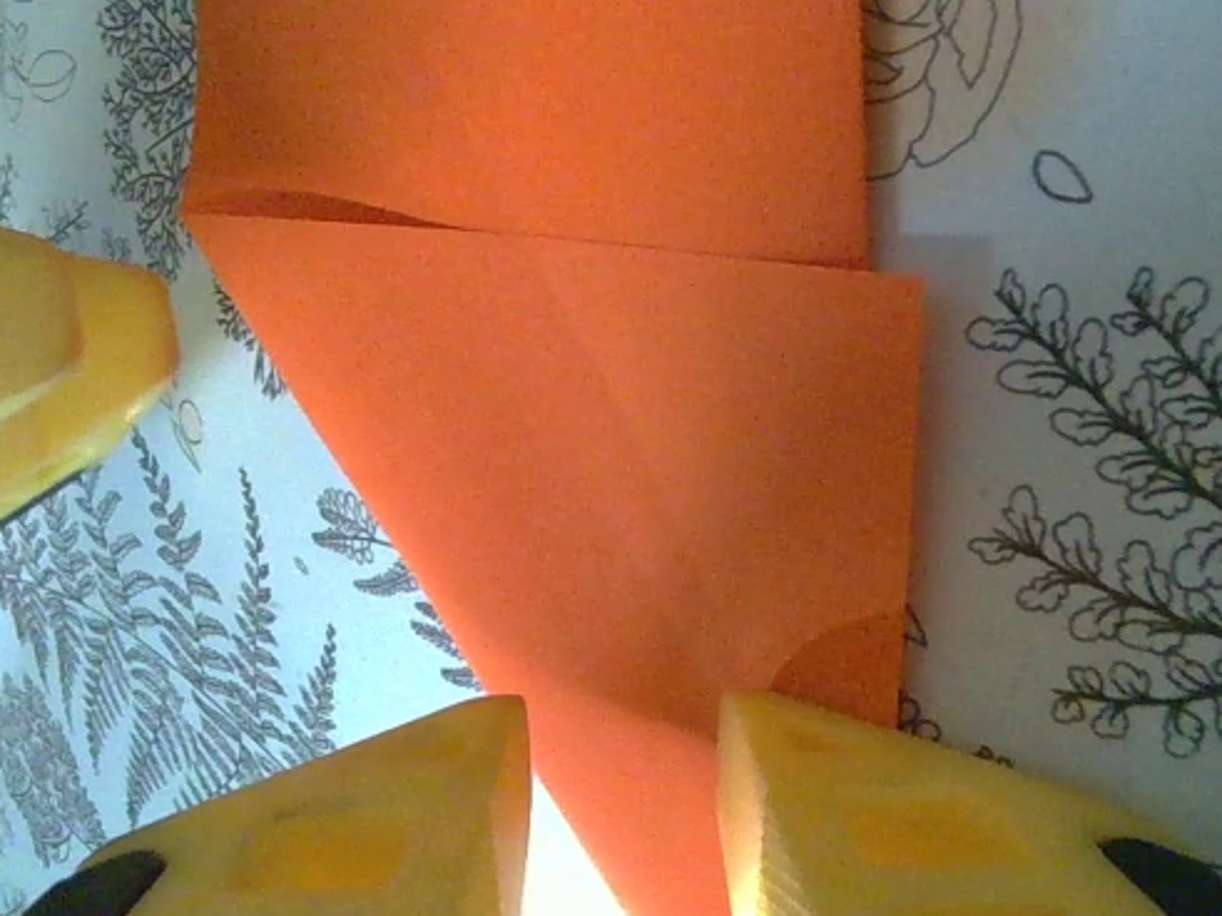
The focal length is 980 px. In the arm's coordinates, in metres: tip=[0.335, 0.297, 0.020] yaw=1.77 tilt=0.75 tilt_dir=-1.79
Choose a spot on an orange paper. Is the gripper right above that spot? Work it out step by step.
Orange paper: at (523, 202)
Where the gripper would land: (658, 721)
Gap right in the image ≈ -0.016 m
Gap up in the image ≈ 0.051 m
Image right, in the arm's axes = (cos(yaw), sin(yaw)) = (cos(1.77), sin(1.77)) = (-0.198, 0.980)
Image up, in the arm's axes = (-sin(yaw), cos(yaw)) = (-0.980, -0.198)
Move = gap right × image right + gap up × image up = -0.016 × (-0.198, 0.980) + 0.051 × (-0.980, -0.198) = (-0.047, -0.026) m
Target = tip + move = (0.335, 0.297) + (-0.047, -0.026) = (0.288, 0.271) m
Distance to move = √((-0.047)² + (-0.026)²) = 0.054 m
Lined up (within 0.02 m)? 0.054 ≥ 0.02, so no
